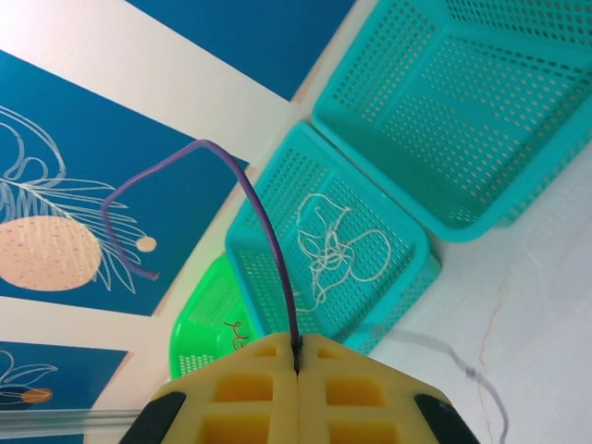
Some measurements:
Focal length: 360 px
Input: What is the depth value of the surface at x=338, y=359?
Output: 76 millimeters.
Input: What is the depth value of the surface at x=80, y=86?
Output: 473 millimeters.
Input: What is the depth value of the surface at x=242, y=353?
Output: 78 millimeters.
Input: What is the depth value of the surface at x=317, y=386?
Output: 67 millimeters.
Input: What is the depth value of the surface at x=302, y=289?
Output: 608 millimeters.
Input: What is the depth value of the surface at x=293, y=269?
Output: 644 millimeters.
